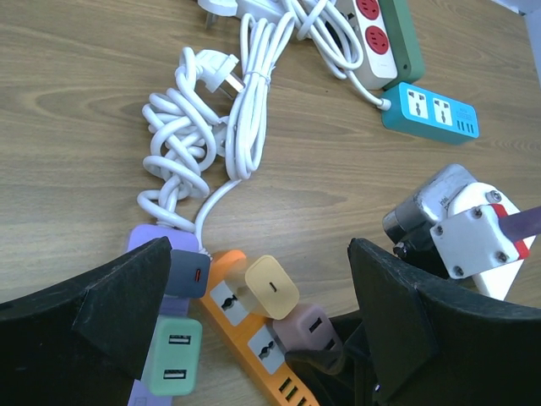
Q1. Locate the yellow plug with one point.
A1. (270, 288)

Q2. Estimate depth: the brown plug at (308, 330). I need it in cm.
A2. 22.4cm

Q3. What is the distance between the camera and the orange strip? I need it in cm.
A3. 24.9cm

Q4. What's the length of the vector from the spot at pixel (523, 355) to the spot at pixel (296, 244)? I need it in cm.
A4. 27.4cm

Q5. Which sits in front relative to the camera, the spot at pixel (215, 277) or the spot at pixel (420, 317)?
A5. The spot at pixel (420, 317)

